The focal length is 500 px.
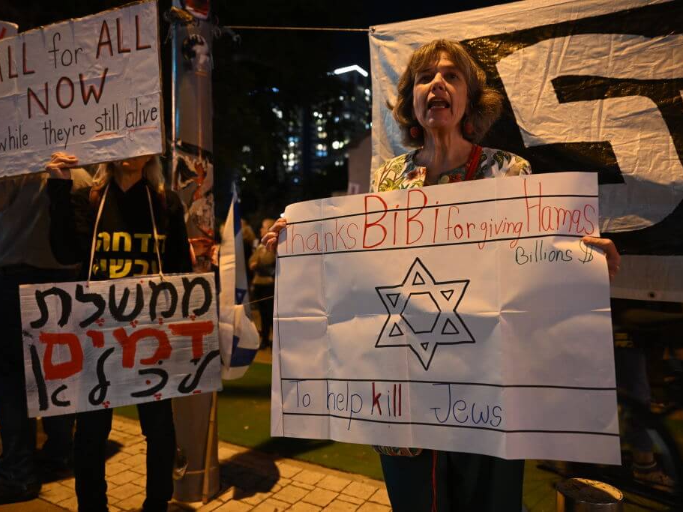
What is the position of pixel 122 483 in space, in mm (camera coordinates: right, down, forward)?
(-1434, 1487, 3295)

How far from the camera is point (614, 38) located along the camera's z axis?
274 centimetres

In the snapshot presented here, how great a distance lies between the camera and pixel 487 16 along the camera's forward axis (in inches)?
118

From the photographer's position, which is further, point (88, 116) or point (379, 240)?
point (88, 116)

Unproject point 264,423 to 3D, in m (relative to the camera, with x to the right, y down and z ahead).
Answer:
(-0.68, 1.48, 4.45)

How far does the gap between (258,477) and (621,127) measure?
308cm

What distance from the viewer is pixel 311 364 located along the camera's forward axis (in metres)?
1.75

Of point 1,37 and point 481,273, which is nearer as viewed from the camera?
point 481,273

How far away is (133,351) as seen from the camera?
236cm

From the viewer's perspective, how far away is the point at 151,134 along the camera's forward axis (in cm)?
224

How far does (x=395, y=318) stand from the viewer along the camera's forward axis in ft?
5.33

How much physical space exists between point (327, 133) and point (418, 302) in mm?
13711

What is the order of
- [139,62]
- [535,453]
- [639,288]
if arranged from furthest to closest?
[639,288] → [139,62] → [535,453]

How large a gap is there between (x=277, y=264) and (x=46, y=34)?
67.5 inches

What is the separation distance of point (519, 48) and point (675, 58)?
79 cm

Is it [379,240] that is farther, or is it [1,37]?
[1,37]

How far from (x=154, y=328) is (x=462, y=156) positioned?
1.61m

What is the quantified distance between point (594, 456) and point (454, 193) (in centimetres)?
84

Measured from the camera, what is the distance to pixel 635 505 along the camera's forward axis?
2.87m

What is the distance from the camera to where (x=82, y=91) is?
7.80 feet

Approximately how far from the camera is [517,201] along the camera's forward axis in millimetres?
1502

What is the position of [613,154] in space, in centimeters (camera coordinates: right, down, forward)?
(148, -55, 276)

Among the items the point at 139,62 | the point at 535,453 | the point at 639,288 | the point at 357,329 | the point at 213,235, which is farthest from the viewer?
the point at 213,235
